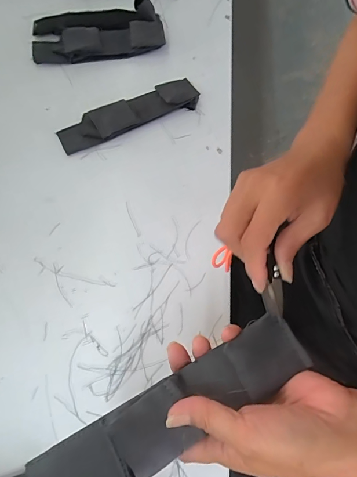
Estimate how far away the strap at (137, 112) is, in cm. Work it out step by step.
Edge pixels: (60, 140), (196, 89)
Physical span ≈ 19.4 cm
Span in pixels = √((196 − 60)² + (140 − 89)²) = 145 px
Focal length ≈ 340 px
Distance = focal length × physical span / span in pixels = 340 × 19.4 / 145 = 45.5 cm
